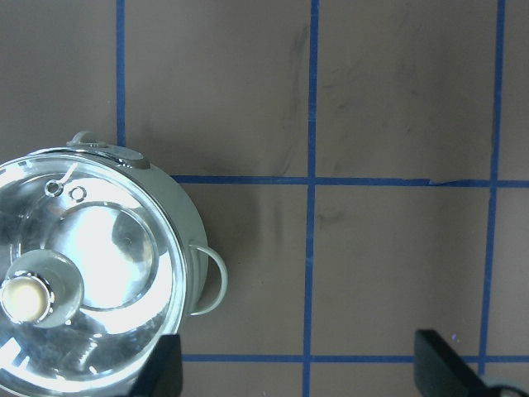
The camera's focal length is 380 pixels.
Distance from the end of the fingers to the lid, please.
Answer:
Measured at the fingertips, my distance to the lid is 34.4 centimetres.
